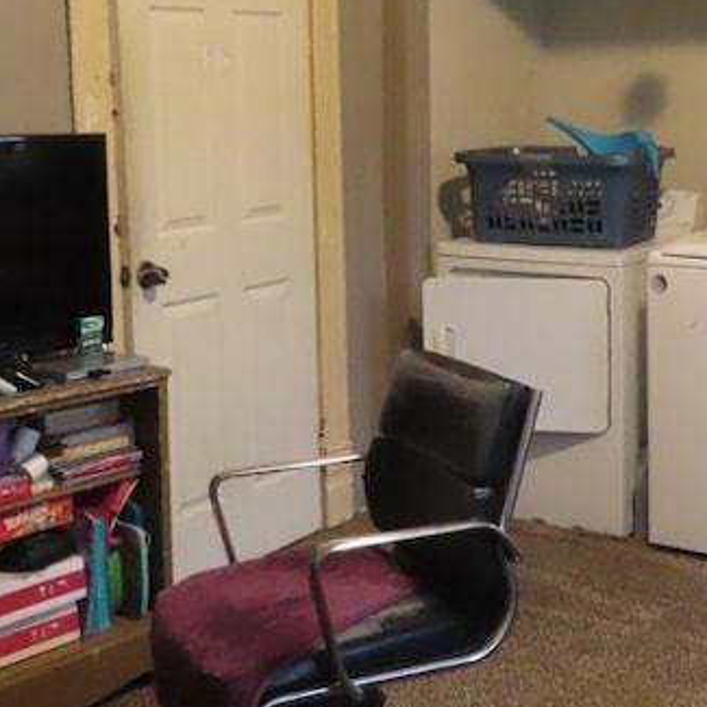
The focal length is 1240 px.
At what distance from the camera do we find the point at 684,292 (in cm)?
330

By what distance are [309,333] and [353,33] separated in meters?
0.89

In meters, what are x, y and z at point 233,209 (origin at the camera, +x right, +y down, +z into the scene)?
(-0.32, -0.38, 3.32)

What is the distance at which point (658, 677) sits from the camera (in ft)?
9.07

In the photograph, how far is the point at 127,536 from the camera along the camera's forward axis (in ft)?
9.20

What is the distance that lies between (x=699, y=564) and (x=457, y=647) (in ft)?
5.09

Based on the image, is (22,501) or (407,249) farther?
(407,249)

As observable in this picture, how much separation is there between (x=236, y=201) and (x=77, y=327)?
2.28 feet

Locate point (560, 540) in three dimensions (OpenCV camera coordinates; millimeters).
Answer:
(600, 541, 3606)

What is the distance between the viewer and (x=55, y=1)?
2823 millimetres

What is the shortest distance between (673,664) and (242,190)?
1.62 metres

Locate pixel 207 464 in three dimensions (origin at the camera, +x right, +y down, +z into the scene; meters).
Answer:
(-0.38, 0.29, 3.35)

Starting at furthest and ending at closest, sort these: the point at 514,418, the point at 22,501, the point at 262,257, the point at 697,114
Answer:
the point at 697,114 → the point at 262,257 → the point at 22,501 → the point at 514,418

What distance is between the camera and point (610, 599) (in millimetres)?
3186

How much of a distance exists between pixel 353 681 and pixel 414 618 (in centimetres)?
16

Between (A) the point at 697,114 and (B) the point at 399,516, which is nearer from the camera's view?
(B) the point at 399,516

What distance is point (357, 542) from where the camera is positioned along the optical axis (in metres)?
1.86

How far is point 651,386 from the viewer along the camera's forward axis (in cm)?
342

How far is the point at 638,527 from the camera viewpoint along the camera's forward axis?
3.61m

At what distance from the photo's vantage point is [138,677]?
282 cm

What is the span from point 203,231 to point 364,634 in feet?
4.93

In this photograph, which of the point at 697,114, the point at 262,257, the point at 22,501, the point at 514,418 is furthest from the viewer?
the point at 697,114

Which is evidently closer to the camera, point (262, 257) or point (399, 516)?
point (399, 516)
